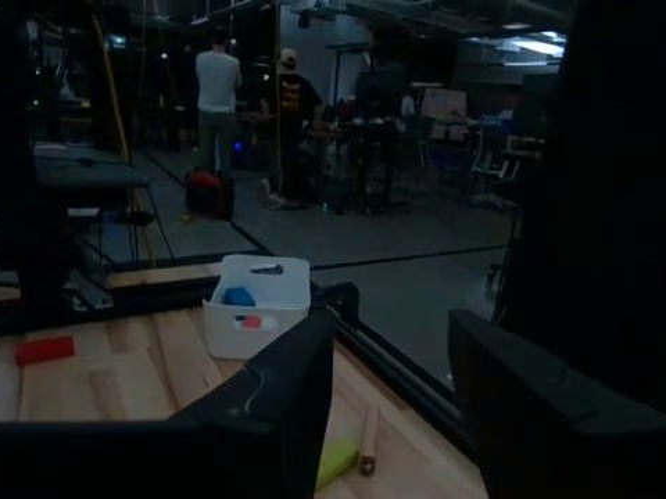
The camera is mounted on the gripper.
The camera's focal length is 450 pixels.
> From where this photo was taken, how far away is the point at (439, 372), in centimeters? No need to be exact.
219 cm
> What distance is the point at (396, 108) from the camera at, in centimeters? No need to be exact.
482 cm
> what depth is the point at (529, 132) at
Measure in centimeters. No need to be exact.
303 cm
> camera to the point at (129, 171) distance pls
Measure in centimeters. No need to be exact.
102 cm
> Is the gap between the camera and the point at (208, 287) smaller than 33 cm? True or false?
false
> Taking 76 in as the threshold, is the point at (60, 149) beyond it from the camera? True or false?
false
